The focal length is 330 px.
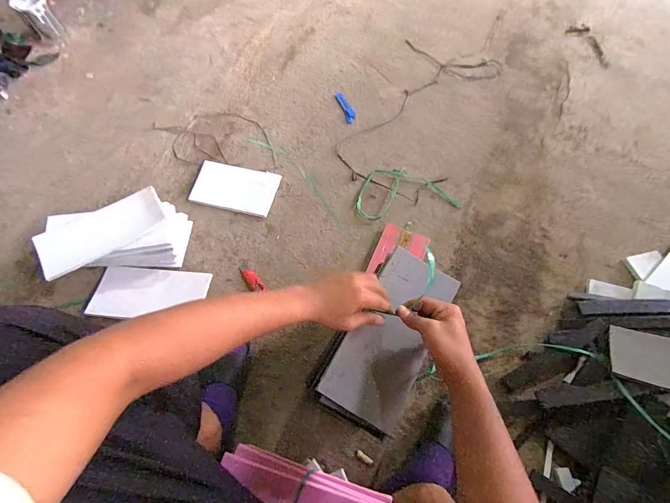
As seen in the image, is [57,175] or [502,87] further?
[502,87]

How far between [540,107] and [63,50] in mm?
1593

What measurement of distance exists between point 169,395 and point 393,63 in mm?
1158

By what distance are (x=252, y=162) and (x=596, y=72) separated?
1.162 m

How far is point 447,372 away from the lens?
0.447 meters

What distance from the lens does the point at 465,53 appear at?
1.141 meters

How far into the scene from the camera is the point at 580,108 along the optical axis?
3.432 ft

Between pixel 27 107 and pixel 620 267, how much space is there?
176.9 cm

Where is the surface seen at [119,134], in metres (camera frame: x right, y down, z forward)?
(-0.670, -0.362, 1.031)

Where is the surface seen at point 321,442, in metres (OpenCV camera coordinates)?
(-0.029, 0.416, 0.722)

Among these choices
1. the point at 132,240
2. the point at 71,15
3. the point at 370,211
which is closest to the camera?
the point at 132,240

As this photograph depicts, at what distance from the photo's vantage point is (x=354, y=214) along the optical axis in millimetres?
928

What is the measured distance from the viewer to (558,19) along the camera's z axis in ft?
3.943

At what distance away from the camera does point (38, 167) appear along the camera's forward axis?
0.968m

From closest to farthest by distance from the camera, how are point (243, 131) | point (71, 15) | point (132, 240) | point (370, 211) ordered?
point (132, 240) < point (370, 211) < point (243, 131) < point (71, 15)

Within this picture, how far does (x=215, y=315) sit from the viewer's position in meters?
0.390

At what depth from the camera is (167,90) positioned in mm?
1092

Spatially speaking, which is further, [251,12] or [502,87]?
[251,12]

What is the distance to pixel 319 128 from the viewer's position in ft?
3.410

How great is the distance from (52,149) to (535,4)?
1728 mm

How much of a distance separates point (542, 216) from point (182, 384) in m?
0.972

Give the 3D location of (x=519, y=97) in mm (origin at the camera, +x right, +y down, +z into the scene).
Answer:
(596, -497, 1073)

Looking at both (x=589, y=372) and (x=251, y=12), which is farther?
(x=251, y=12)
